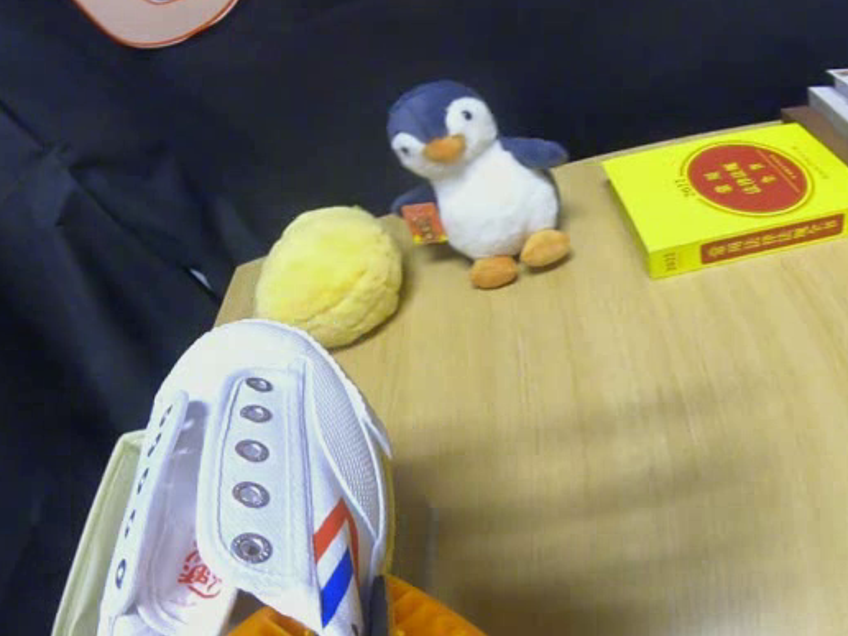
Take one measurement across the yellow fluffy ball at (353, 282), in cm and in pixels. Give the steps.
True size ≈ 14.0 cm
Opposite edges: (274, 247), (398, 302)
Size in pixels = √((398 − 274)² + (302 − 247)²) = 136 px
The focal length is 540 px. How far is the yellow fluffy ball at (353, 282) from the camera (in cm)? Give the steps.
Depth = focal length × true size / size in pixels = 540 × 14.0 / 136 = 55.6 cm
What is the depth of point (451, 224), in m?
0.51
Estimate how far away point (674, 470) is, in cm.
32.6
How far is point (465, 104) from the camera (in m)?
0.42
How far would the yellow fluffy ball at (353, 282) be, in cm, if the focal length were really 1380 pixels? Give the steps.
Depth = focal length × true size / size in pixels = 1380 × 14.0 / 136 = 142.1 cm
